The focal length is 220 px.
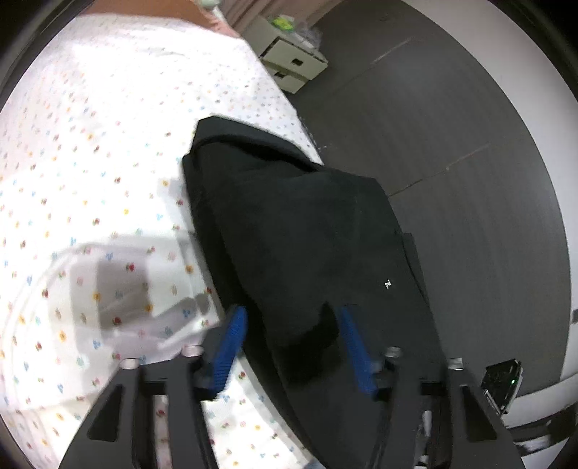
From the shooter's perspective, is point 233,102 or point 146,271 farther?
point 233,102

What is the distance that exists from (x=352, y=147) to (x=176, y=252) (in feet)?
3.883

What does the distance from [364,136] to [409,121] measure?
0.272m

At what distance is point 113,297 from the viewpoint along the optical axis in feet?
0.399

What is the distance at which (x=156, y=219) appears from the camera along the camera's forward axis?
0.528 ft

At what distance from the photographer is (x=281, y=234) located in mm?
147

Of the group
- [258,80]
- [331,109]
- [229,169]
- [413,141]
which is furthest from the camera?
[331,109]

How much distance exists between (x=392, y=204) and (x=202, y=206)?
107.2 centimetres

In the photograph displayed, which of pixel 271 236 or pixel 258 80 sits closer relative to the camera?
pixel 271 236

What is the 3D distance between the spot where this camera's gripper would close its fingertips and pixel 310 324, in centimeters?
1.7

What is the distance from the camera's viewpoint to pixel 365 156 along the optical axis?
1.068 metres

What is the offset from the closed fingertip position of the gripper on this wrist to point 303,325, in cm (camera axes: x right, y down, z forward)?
(0.9, 1.2, 0.1)

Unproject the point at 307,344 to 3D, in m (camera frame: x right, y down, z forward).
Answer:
(0.011, 0.059, 0.130)

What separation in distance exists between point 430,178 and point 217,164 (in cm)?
105.6

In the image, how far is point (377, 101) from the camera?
0.920 metres

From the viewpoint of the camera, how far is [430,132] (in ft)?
2.611

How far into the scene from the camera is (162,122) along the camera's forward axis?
0.189m

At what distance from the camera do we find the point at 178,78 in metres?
0.221

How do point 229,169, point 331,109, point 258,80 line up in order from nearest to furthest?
point 229,169
point 258,80
point 331,109

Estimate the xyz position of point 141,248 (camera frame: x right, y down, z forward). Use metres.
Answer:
(-0.117, -0.002, 0.147)

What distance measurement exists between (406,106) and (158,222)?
3.902ft

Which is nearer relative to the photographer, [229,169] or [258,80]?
[229,169]

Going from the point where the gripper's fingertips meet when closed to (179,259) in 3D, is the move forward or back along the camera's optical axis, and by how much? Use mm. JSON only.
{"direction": "forward", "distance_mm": 34}

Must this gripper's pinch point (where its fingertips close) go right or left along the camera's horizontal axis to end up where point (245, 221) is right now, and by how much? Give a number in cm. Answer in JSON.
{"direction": "left", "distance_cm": 2.9}

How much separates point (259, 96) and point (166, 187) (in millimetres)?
261

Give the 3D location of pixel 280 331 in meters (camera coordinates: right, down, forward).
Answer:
(-0.006, 0.050, 0.131)

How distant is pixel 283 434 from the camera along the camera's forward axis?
164 millimetres
